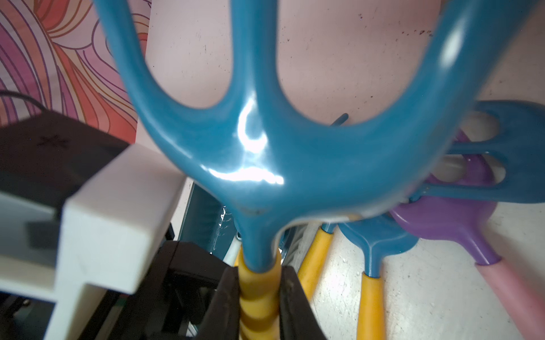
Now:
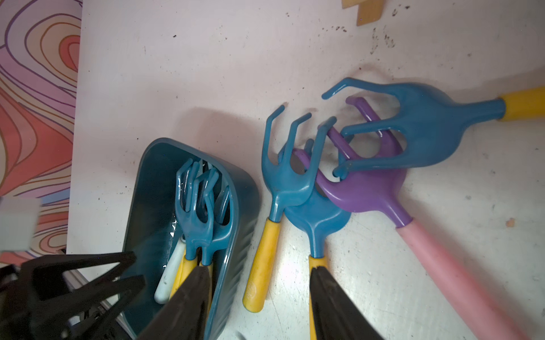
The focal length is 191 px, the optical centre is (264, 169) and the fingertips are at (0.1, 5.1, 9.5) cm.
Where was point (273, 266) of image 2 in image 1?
[320, 274]
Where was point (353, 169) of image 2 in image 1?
[430, 194]
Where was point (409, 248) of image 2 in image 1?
[491, 289]
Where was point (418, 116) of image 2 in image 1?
[526, 143]
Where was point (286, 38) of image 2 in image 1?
[356, 42]
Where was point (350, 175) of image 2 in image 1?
[424, 198]
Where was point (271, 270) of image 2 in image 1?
[318, 278]
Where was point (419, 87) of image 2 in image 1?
[534, 109]
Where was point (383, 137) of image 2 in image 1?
[472, 162]
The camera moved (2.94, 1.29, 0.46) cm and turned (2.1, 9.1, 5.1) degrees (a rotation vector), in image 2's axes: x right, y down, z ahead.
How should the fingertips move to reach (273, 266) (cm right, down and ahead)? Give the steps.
Match in image 1: (320, 274)
Lens distortion: small
Without the rotation = (320, 274) rotated by (-2.1, -9.1, -5.1) degrees = (298, 275)
Shift in x = 298 - 273 = 25 px
Pixels from centre = 298 - 264 = 34 px
Depth = (focal length · move right - pixels from centre · move ahead) / shift = (191 · 2.94 - 34 · 0.46) / 25 = (561.54 - 15.64) / 25 = 545.9 / 25 = 21.8 cm
Right of the camera ≈ 1.1 cm
Down from the camera ≈ 10.3 cm
Offset = (right, down, depth) - fingertips = (1.1, 10.3, 21.8) - (0.1, 5.1, 9.5) = (1.0, 5.2, 12.3) cm
If I closed now, would that point be between the fingertips? no
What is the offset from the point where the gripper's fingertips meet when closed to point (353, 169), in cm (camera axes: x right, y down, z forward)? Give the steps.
Match in image 1: (430, 194)
Lens distortion: small
Without the rotation = (430, 194) rotated by (-2.1, -9.1, -5.1) degrees = (385, 186)
Shift in x = 385 - 353 = 32 px
Pixels from centre = 385 - 264 = 121 px
Depth = (focal length · move right - pixels from centre · move ahead) / shift = (191 · 2.94 - 121 · 0.46) / 32 = (561.54 - 55.66) / 32 = 505.88 / 32 = 15.8 cm
Right of the camera = (x - centre x) · depth / focal length = (353 - 264) · 15.8 / 191 = 7.4 cm
Down from the camera = (y - centre y) · depth / focal length = (169 - 169) · 15.8 / 191 = 0.0 cm
Offset = (right, down, depth) - fingertips = (7.4, 0.0, 15.8) - (0.1, 5.1, 9.5) = (7.3, -5.1, 6.3) cm
If I closed now, would that point be between the fingertips? no
